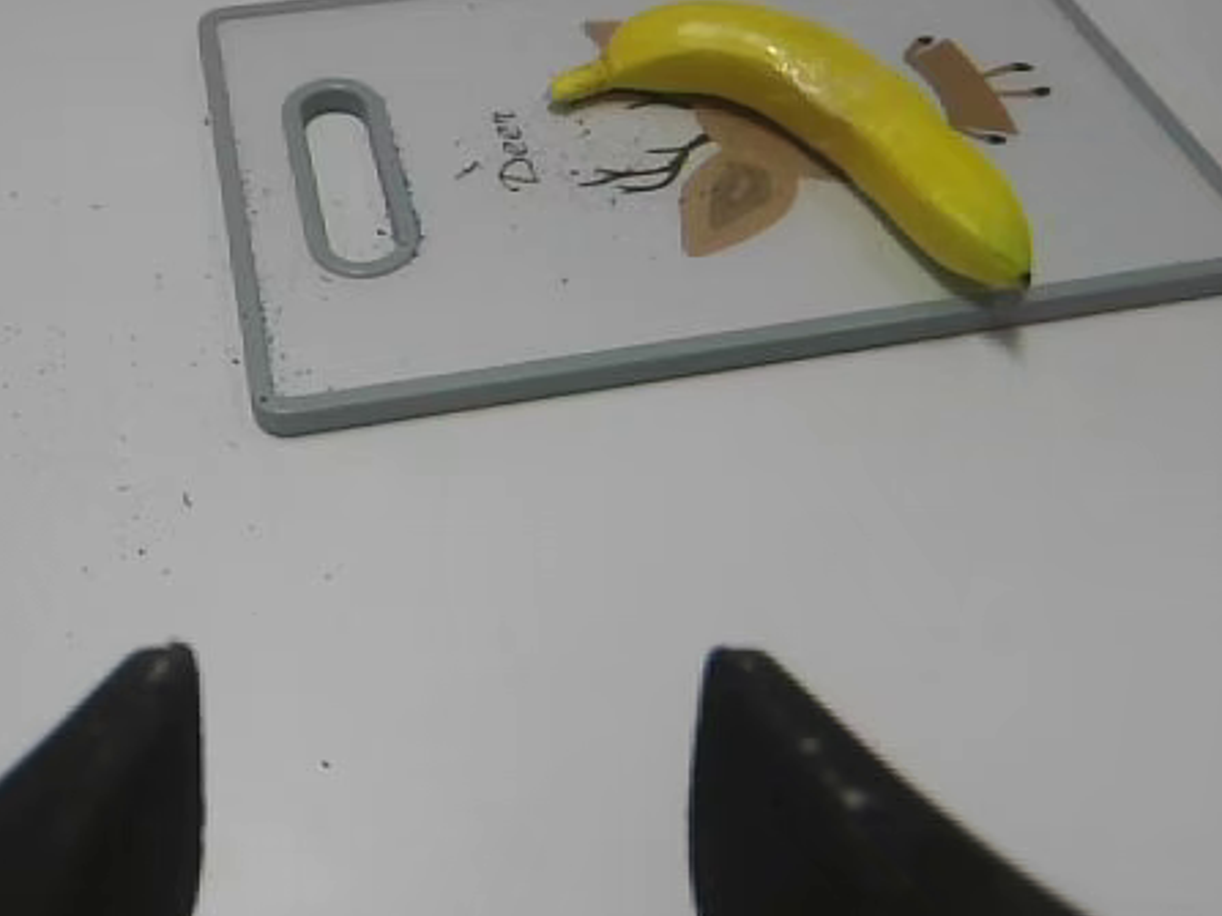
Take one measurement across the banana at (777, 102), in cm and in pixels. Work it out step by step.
Actual size ≈ 16.0 cm
Endpoints: (616, 32), (1019, 207)
Apparent size = √((1019 - 616)² + (207 - 32)²) = 439 px
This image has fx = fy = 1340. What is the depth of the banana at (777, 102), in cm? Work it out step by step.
Distance from the camera = focal length × actual size / apparent size = 1340 × 16.0 / 439 = 48.8 cm
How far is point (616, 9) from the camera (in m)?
0.560
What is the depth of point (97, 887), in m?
0.089
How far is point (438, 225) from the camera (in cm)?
47.8
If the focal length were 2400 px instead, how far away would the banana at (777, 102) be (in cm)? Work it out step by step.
Distance from the camera = focal length × actual size / apparent size = 2400 × 16.0 / 439 = 87.5 cm
